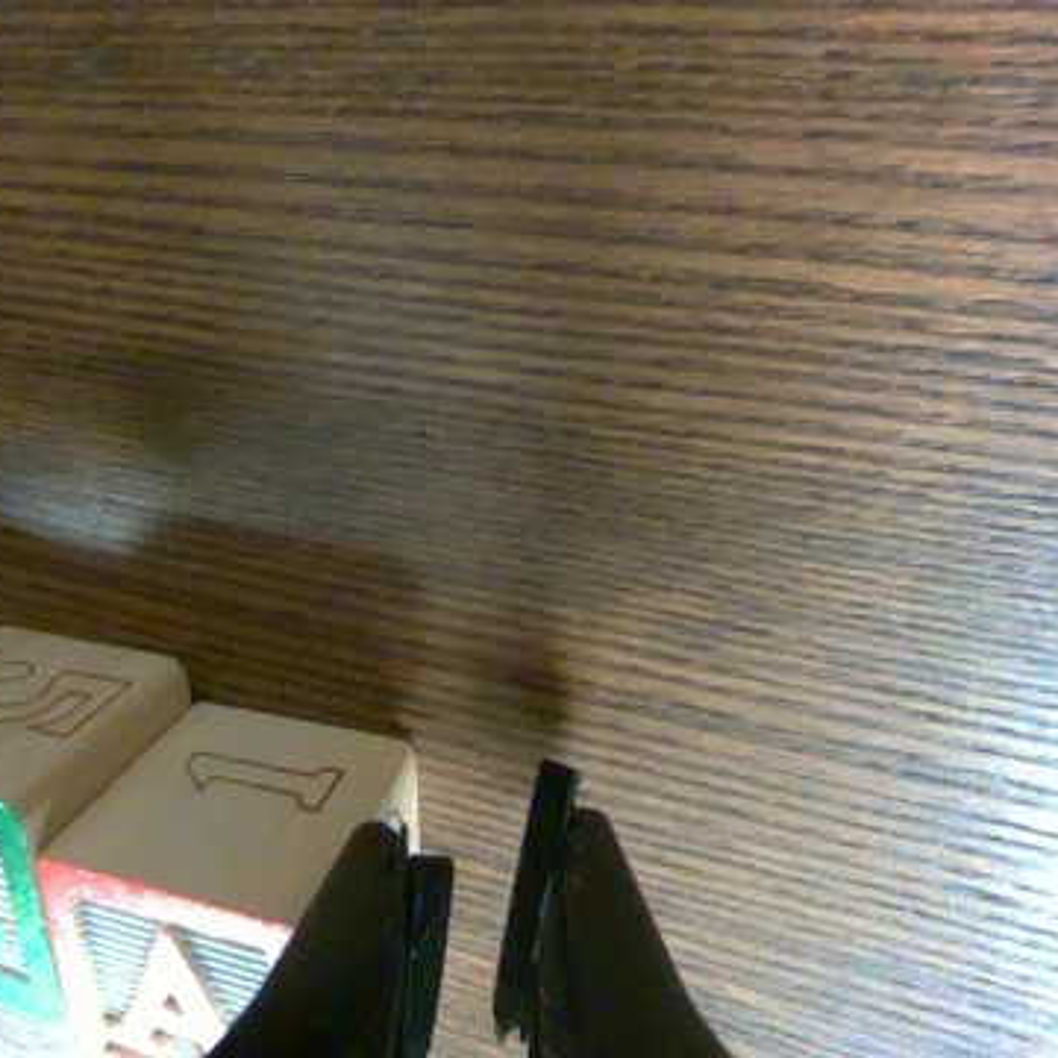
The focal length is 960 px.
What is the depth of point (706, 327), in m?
0.085
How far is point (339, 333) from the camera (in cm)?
9.7
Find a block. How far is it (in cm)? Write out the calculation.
Location: (186, 865)
Edge pixels: (67, 1007), (350, 733)
Size in pixels = sqrt((350 - 67)^2 + (1007 - 733)^2) = 394 px
Physical size: about 4.1 cm
Distance from the camera = focal length * physical size / size in pixels = 960 * 4.1 / 394 = 10.0 cm
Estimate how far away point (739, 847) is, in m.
0.102
